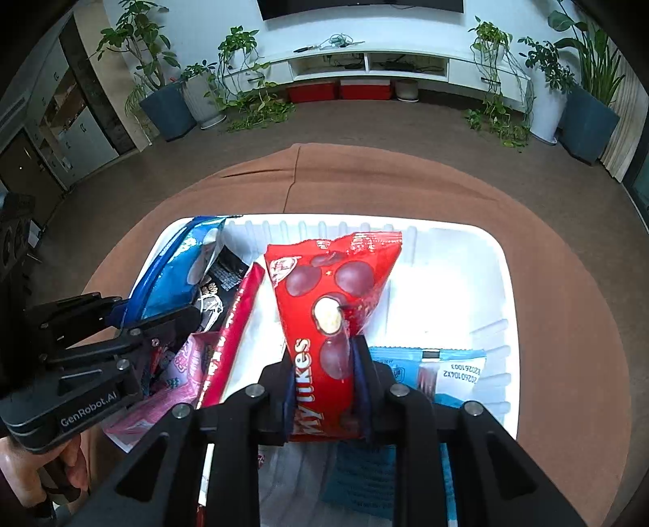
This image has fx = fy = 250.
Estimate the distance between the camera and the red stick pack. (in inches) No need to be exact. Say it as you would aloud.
five inches
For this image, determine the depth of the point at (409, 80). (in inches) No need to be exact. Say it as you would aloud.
forty-six inches
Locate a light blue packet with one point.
(442, 373)
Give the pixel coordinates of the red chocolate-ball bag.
(331, 307)
